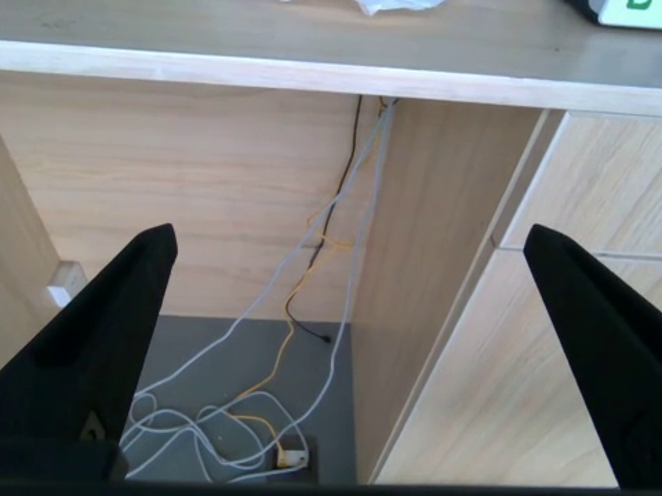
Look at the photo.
measured depth of the spot at (171, 305)	1272 millimeters
the spot at (563, 77) vs the spot at (640, 188) closest	The spot at (563, 77)
farther item, the spot at (444, 164) vs the spot at (87, 261)	The spot at (87, 261)
point-to-point distance the spot at (232, 455)–the spot at (10, 66)	995 millimeters
the spot at (232, 455) camera depth	1060 millimeters
estimated depth of the spot at (10, 66)	266 millimeters
3D distance between the spot at (87, 261) and the spot at (640, 188)	1179 millimeters
